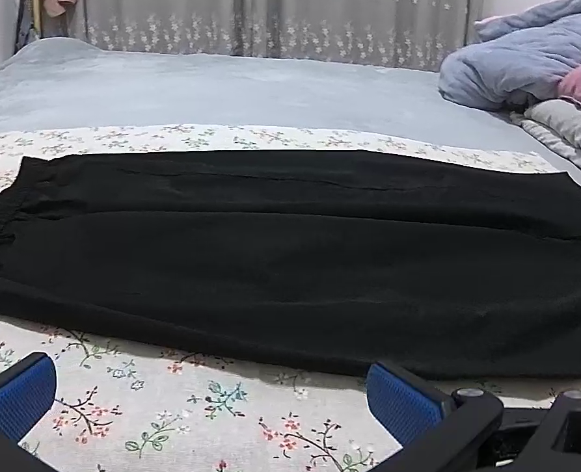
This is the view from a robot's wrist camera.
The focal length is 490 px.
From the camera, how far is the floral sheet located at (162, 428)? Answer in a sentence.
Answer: The camera sees the floral sheet located at (162, 428) at a depth of 28.0 cm.
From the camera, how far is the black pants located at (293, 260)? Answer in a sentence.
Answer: The camera sees the black pants located at (293, 260) at a depth of 44.0 cm.
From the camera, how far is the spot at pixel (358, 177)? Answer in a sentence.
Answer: The camera sees the spot at pixel (358, 177) at a depth of 62.5 cm.
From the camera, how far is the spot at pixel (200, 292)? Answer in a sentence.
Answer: The camera sees the spot at pixel (200, 292) at a depth of 38.8 cm.
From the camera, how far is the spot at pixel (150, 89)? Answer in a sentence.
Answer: The camera sees the spot at pixel (150, 89) at a depth of 99.9 cm.
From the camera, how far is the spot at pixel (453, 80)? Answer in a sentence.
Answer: The camera sees the spot at pixel (453, 80) at a depth of 119.1 cm.
